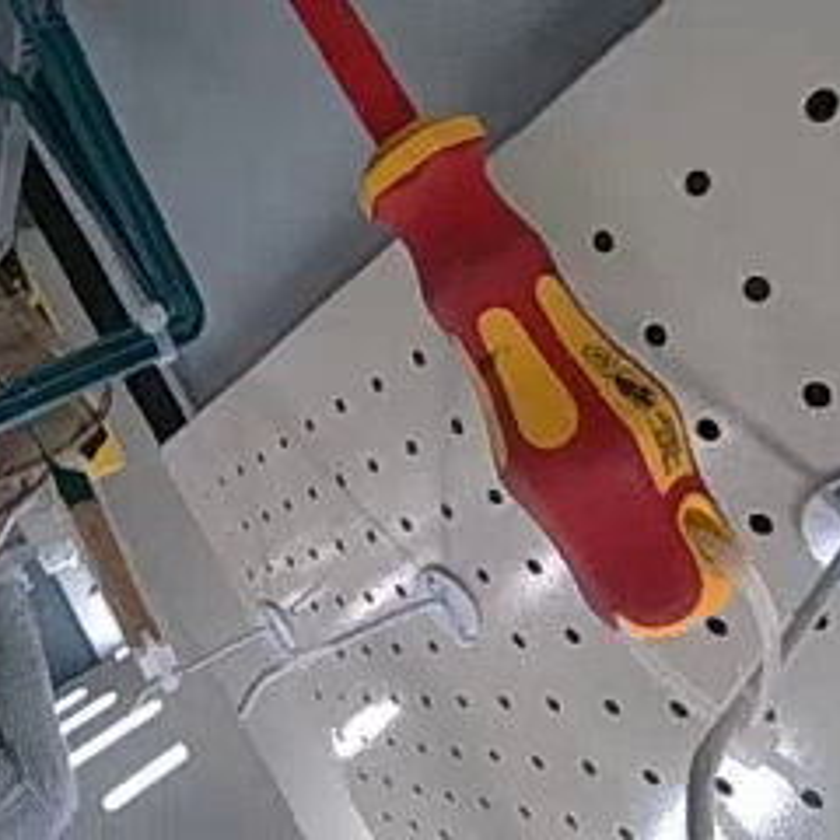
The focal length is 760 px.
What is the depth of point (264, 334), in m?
0.407
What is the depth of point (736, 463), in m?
0.201
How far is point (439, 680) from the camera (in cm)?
35.5
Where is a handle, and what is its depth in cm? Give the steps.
Position in the image: (600, 470)
Endpoints: (383, 147), (710, 614)
Size in pixels = √((710 - 383)² + (614 - 147)²) = 570 px
Physical size ≈ 9.7 cm
Distance = focal length · physical size / size in pixels = 760 · 9.7 / 570 = 12.9 cm
